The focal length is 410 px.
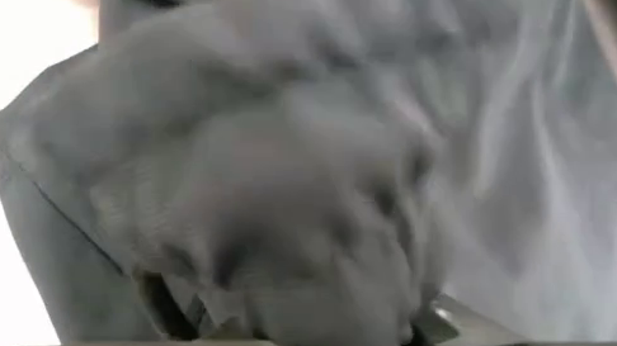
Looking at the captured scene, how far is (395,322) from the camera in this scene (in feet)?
0.225

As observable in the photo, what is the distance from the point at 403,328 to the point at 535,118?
19.1 cm

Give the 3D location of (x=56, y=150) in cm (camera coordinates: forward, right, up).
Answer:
(12.1, -7.6, 0.7)

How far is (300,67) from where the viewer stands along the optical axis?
144mm

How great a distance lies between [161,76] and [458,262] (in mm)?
137

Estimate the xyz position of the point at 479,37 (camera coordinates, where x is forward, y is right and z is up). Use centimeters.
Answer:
(20.2, 8.2, 6.5)

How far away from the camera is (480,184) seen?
19.0 cm

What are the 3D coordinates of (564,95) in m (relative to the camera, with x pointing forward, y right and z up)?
(0.242, 0.148, 0.045)

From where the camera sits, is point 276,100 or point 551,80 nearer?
point 276,100

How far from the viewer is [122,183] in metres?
0.120

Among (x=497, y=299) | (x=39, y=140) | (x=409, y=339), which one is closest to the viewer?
(x=409, y=339)

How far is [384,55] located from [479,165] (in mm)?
69

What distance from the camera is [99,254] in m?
0.126

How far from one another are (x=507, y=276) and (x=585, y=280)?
6.4 cm

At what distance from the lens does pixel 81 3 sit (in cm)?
15.3

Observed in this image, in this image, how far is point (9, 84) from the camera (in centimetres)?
13.5

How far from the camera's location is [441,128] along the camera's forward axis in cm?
18.3

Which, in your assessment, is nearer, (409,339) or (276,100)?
(409,339)

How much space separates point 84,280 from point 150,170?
0.139 feet

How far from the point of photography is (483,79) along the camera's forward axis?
20.1 cm

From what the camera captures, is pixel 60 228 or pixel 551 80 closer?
pixel 60 228

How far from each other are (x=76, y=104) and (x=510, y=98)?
194 millimetres

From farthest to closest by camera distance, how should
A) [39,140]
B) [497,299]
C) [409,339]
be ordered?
1. [497,299]
2. [39,140]
3. [409,339]
